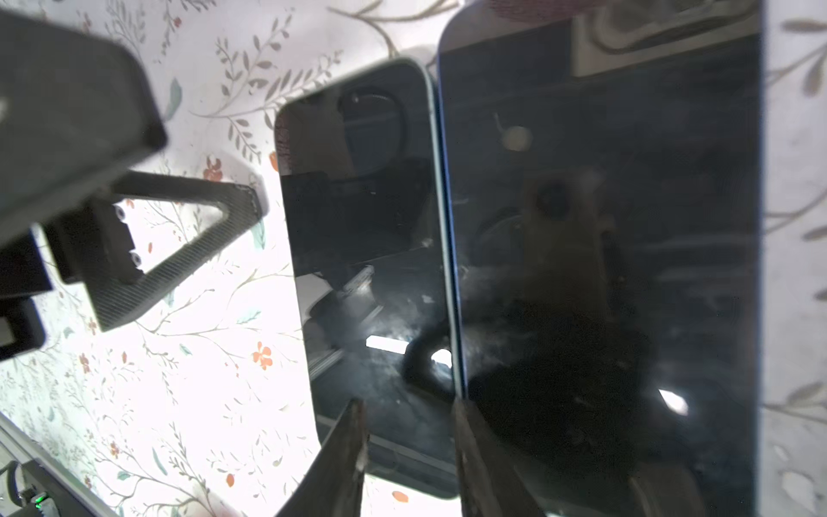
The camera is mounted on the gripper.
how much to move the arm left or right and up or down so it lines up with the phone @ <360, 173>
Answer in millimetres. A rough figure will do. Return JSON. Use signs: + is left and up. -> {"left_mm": 19, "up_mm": 65}
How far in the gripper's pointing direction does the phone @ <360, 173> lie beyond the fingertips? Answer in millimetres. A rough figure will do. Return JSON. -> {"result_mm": 46}
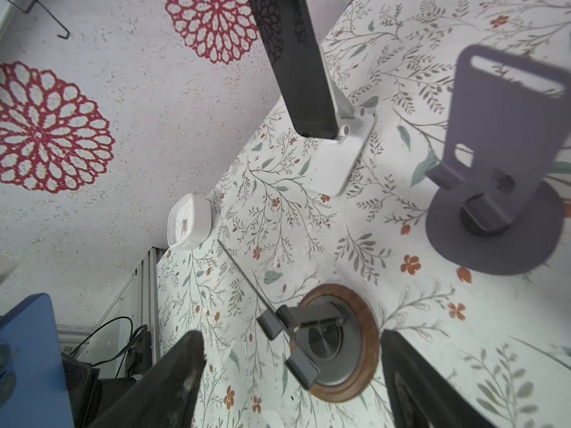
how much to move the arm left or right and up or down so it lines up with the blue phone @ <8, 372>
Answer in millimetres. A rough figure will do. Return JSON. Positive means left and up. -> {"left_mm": 177, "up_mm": -63}
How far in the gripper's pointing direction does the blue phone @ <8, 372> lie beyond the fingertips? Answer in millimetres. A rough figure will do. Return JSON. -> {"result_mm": 27}
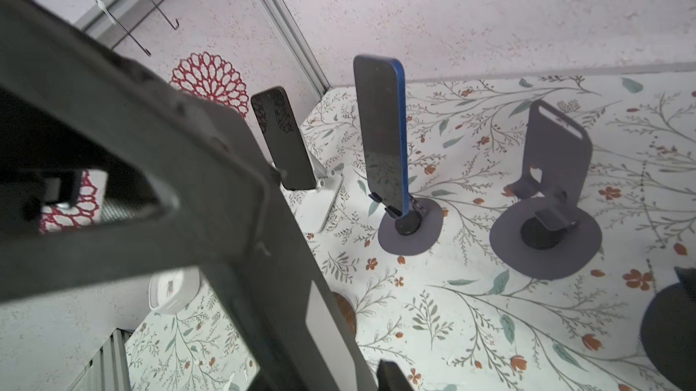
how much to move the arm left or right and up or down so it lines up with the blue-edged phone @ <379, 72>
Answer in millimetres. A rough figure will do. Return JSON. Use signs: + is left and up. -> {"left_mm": -40, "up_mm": 82}
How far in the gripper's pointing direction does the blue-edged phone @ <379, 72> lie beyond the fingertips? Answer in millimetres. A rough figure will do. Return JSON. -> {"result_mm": 202}
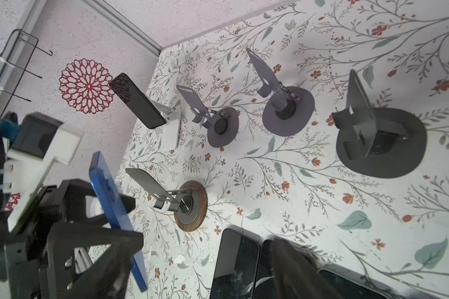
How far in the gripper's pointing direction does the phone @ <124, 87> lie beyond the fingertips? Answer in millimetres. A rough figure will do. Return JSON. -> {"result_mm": 407}
